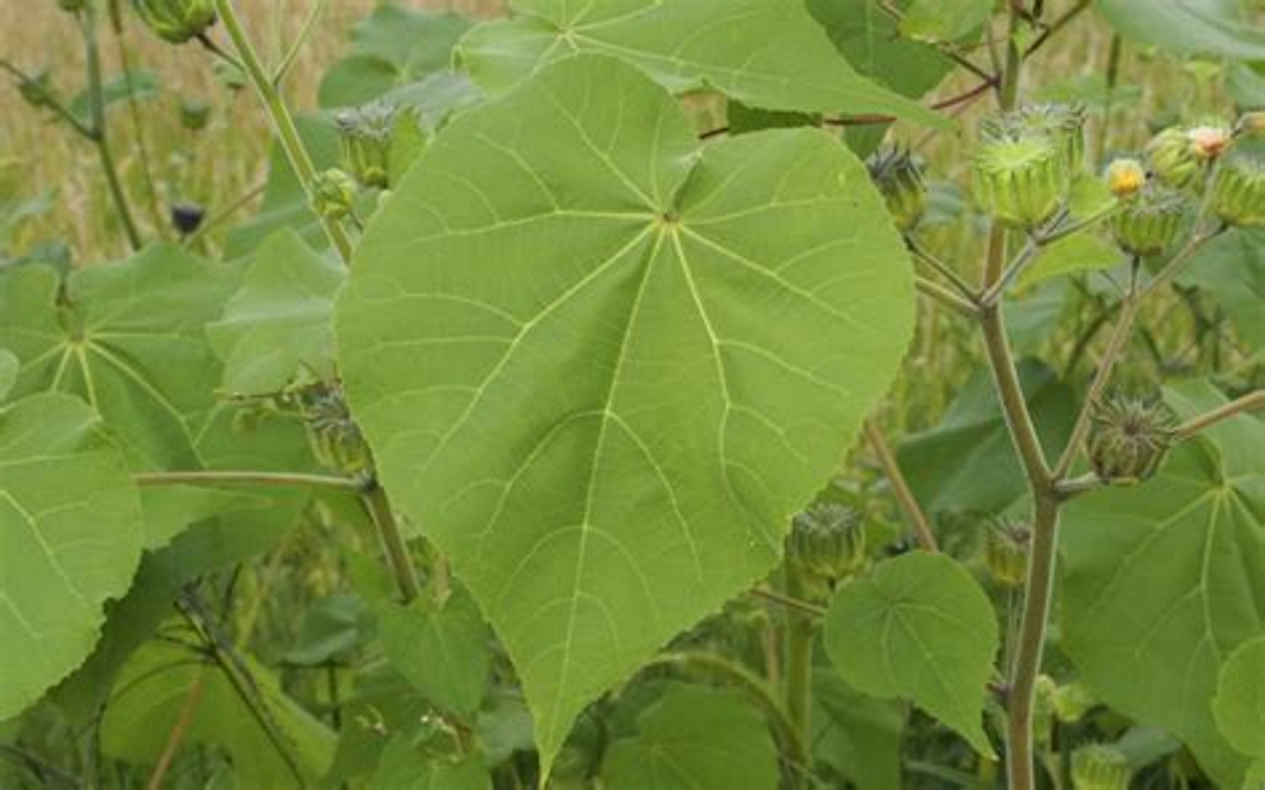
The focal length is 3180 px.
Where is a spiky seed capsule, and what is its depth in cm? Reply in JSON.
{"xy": [1020, 180], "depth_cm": 69.1}
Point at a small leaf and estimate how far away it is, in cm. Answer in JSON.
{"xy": [919, 639], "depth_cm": 78.0}
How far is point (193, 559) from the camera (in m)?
0.91
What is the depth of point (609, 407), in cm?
65.4
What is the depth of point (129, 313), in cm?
91.9
